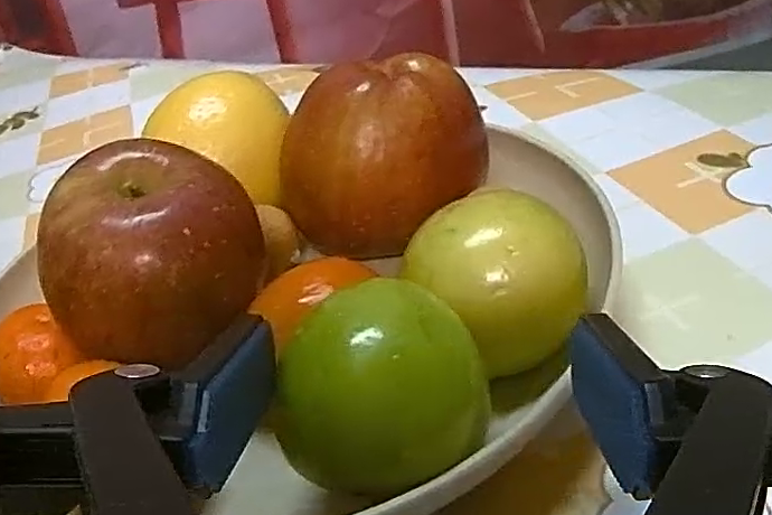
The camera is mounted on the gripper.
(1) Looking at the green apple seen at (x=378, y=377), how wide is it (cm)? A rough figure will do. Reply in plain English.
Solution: The true width of the green apple seen at (x=378, y=377) is 4 centimeters.
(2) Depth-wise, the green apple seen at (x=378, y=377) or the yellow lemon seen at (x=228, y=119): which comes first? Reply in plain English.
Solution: For the green apple seen at (x=378, y=377) versus the yellow lemon seen at (x=228, y=119), closer to the camera is the green apple.
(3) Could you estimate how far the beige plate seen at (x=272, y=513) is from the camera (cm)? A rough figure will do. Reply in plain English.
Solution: Measured from the camera, the beige plate seen at (x=272, y=513) is 18 centimeters away.
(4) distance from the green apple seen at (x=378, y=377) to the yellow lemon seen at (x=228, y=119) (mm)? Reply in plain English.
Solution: The yellow lemon seen at (x=228, y=119) lies at a distance from the green apple seen at (x=378, y=377) of about 139 millimeters.
